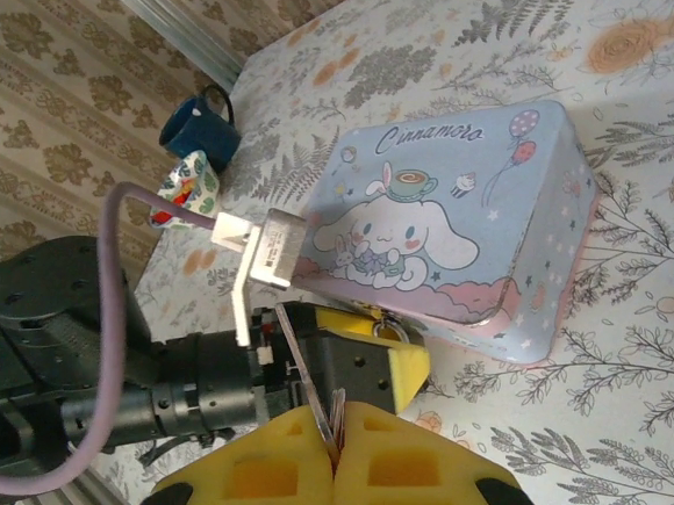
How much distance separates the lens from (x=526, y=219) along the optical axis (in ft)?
0.701

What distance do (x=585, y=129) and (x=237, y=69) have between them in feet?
2.407

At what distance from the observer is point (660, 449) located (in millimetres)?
203

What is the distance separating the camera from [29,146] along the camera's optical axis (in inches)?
26.09

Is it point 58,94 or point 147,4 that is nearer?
point 58,94

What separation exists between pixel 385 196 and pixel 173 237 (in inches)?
18.91

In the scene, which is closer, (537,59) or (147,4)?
(537,59)

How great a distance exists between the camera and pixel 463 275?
0.736 feet

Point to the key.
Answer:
(305, 369)

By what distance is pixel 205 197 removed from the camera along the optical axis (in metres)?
0.585

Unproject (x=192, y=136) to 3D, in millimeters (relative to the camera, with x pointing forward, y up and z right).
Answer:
(623, 160, -200)

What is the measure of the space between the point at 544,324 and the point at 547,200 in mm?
66

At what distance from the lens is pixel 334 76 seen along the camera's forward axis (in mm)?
584

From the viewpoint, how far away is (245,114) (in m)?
0.722

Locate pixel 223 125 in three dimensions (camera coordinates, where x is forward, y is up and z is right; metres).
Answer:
(0.659, 0.184, -0.165)

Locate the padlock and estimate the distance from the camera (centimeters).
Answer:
(388,327), 27.9 centimeters

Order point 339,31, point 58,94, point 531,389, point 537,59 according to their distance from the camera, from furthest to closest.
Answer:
point 58,94 > point 339,31 > point 537,59 > point 531,389

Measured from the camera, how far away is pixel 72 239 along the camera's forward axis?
22.1 cm

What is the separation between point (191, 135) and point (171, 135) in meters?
0.071
